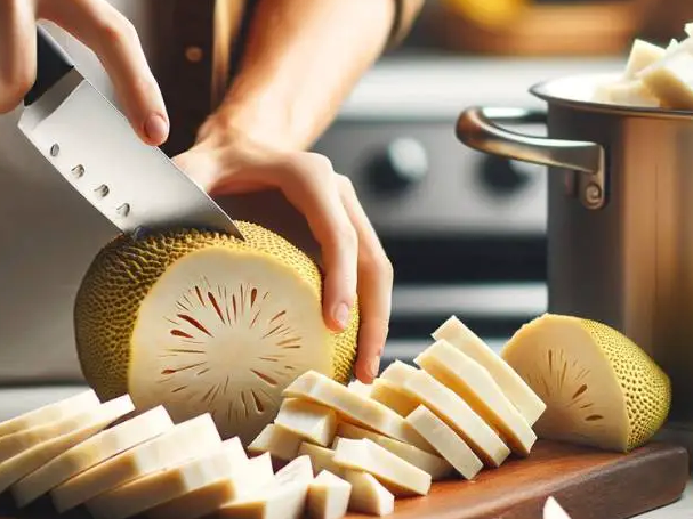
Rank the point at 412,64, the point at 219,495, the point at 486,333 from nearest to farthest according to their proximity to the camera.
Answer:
the point at 219,495, the point at 486,333, the point at 412,64

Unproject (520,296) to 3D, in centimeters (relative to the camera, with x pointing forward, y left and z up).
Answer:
(252, -25, -5)

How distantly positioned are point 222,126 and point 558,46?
5.31 feet

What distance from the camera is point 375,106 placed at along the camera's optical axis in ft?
8.38

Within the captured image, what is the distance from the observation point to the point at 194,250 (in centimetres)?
127

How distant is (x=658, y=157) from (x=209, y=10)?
0.59 m

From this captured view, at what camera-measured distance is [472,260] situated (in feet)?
8.65

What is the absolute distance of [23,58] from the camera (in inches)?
44.0

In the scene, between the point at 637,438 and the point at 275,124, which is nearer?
the point at 637,438

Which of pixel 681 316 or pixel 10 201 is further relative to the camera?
pixel 10 201

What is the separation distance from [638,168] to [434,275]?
56.6 inches

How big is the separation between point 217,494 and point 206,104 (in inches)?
27.5

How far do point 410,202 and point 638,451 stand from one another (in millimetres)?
1369

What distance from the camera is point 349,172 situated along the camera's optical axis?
2.53 meters

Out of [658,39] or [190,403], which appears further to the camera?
[658,39]

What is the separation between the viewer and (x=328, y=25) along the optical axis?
1.61m

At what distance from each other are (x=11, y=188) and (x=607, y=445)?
66 centimetres

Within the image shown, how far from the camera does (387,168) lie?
8.21 ft

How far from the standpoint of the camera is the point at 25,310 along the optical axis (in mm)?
1622

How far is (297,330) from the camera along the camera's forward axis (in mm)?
1299

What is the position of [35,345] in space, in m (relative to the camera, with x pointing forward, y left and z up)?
(1.62, 0.29, -0.08)

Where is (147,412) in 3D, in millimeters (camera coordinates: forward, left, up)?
(1107, 126, -97)

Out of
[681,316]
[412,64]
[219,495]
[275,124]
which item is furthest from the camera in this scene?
[412,64]
